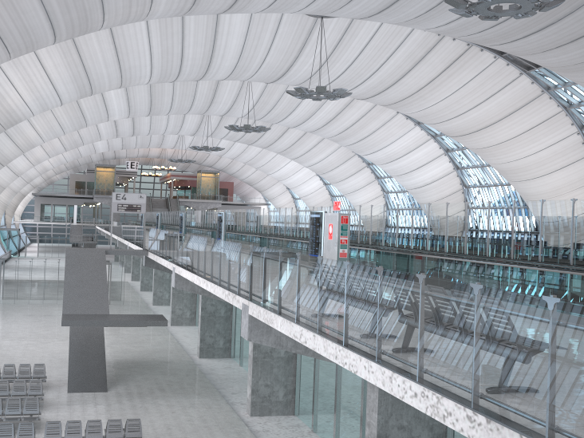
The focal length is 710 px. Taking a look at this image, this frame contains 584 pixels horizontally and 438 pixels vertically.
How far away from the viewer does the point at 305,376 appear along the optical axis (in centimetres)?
2344

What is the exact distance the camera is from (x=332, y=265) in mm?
9302

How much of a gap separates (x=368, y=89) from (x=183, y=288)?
32.7m

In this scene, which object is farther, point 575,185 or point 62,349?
point 575,185

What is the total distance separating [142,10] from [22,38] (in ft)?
17.2

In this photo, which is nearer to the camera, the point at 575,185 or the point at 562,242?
the point at 562,242

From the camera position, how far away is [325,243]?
64.1 ft

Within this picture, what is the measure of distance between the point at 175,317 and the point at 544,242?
1223 inches

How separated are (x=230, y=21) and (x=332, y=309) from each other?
36537 millimetres

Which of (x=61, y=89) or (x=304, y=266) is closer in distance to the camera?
(x=304, y=266)

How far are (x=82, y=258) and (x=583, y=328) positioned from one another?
1064 inches

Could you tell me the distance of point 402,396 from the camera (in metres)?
7.29

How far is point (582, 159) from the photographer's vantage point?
5337 cm

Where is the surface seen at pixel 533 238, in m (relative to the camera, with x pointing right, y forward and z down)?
(5.14, 15.43, 0.41)

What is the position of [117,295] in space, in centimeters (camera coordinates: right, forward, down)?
(-1275, 5117, 561)

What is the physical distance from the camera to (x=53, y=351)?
108 ft

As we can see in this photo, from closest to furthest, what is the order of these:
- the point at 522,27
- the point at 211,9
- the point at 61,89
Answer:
the point at 211,9, the point at 522,27, the point at 61,89

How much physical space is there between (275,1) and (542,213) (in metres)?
20.8

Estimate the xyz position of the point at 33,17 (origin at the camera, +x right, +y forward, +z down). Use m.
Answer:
(-9.93, 26.61, -7.75)

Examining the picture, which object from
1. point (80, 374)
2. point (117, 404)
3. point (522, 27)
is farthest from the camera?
point (522, 27)

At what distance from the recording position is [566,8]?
32.9 m

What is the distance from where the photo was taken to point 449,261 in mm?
15696

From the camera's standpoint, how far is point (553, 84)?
48706mm
